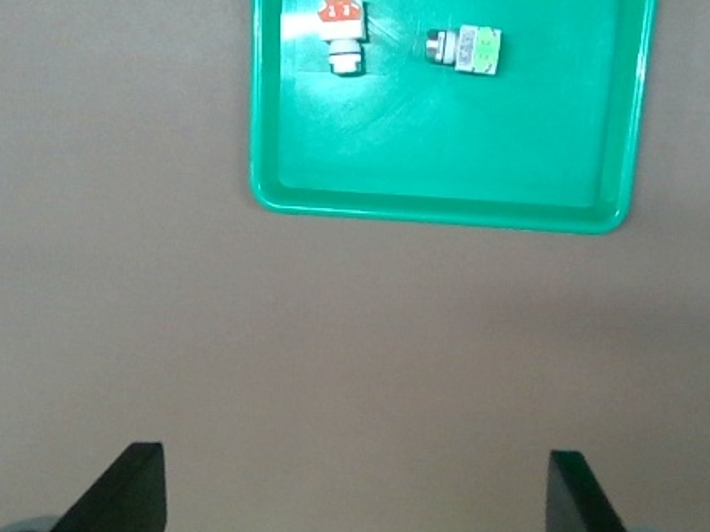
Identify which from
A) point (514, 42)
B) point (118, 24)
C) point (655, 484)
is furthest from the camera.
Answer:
point (655, 484)

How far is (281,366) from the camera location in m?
0.66

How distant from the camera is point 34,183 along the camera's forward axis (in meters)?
0.64

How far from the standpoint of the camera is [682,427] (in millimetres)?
623

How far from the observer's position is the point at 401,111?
0.58 m

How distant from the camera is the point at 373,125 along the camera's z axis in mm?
588

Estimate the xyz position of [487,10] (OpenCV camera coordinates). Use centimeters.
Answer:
(11.5, -22.2, 55.1)

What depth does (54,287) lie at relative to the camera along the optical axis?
66.3cm

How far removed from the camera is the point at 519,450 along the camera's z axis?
64.9 cm

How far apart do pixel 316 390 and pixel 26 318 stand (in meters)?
0.30

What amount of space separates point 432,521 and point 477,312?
23.1cm

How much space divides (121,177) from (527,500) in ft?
1.69

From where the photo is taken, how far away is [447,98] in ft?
1.88

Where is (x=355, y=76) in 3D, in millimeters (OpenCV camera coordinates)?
(0, -170, 579)

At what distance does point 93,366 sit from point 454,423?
1.210 feet

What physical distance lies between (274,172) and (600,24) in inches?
12.49

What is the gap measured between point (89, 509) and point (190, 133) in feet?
1.72

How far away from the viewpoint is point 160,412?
68.3cm

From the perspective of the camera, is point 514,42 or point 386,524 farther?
point 386,524

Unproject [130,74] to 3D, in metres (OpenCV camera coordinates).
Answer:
(-0.205, -0.175, 0.602)

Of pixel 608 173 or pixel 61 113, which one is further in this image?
pixel 61 113

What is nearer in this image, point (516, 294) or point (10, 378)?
point (516, 294)

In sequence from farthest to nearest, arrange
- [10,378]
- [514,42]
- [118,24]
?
[10,378], [118,24], [514,42]
